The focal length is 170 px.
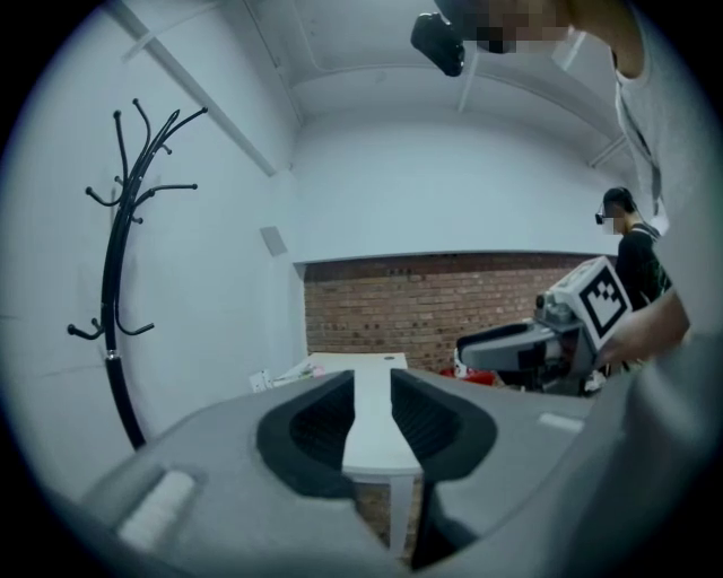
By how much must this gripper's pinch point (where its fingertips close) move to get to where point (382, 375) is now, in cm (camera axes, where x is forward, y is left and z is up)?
(60.5, -6.6, -34.4)

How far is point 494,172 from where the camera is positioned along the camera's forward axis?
3.562ft

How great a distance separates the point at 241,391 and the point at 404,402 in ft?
3.727

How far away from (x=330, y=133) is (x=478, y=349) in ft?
6.469

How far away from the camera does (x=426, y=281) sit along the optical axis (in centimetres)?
126.0

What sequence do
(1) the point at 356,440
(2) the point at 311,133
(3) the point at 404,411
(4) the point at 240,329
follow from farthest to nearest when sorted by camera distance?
1. (2) the point at 311,133
2. (4) the point at 240,329
3. (1) the point at 356,440
4. (3) the point at 404,411

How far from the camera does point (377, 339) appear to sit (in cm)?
126.2

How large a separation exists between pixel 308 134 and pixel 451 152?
1.366 metres

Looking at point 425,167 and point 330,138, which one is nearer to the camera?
point 425,167

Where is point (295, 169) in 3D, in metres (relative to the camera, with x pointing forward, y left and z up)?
(1.285, 0.634, 1.060)

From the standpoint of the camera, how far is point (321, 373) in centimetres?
65.3

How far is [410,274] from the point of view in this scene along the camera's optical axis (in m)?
1.278

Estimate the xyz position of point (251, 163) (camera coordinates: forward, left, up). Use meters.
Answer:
(0.900, 0.804, 0.875)

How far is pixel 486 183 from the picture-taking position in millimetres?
1089

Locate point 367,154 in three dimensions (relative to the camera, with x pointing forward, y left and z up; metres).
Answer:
(1.218, -0.014, 1.128)

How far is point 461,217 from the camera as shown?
1098 mm

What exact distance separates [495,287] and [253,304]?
5.862ft

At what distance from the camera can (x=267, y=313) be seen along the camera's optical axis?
3.630ft

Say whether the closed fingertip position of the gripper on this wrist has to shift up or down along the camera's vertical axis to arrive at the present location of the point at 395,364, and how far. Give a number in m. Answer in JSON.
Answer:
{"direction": "down", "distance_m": 0.350}

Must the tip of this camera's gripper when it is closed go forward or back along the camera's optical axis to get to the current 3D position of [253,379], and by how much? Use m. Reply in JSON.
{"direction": "forward", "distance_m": 0.311}

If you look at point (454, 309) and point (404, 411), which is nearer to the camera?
point (404, 411)

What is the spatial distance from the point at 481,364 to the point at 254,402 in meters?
0.207

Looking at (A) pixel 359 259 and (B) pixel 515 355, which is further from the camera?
(A) pixel 359 259

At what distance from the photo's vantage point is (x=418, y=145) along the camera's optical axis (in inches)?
46.22

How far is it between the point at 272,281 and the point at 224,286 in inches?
15.86

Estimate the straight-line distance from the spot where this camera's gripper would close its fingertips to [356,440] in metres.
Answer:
0.391

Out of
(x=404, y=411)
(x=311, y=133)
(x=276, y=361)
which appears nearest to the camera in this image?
(x=404, y=411)
